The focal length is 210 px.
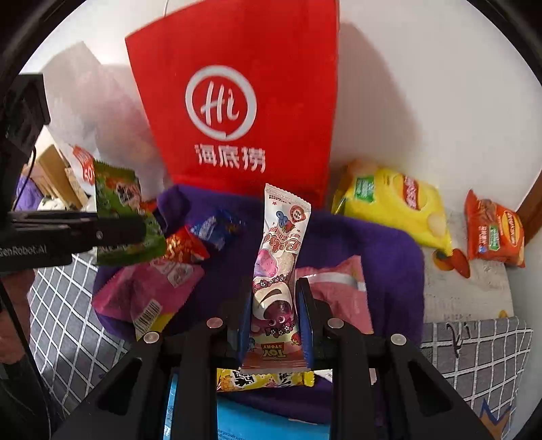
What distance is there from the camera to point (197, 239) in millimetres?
229

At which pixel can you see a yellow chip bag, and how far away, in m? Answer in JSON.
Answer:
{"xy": [393, 203], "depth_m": 0.233}

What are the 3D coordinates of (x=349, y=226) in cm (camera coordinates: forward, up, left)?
(22.9, 0.5, -8.5)

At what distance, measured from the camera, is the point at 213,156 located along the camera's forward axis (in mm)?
231

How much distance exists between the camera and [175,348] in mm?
64

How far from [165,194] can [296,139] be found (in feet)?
0.654

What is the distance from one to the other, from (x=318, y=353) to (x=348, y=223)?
0.184 m

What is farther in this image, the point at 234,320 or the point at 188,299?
the point at 188,299

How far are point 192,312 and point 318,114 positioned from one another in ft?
0.733

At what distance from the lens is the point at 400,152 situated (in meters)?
0.257

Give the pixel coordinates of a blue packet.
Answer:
[257, 423]

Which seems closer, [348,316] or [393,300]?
[348,316]

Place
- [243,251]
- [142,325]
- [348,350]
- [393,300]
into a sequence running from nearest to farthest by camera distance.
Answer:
[348,350] → [142,325] → [393,300] → [243,251]

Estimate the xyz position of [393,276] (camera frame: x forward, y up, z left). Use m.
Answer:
(0.194, -0.050, -0.127)

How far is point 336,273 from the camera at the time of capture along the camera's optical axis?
0.553ft

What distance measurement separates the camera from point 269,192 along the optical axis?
134mm

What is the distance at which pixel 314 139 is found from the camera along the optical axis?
175mm

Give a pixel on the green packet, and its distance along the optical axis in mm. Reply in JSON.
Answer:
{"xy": [119, 203], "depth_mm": 111}

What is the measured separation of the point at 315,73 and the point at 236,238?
0.199m

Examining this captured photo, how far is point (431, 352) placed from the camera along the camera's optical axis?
0.476 ft

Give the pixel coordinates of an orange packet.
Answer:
(495,230)
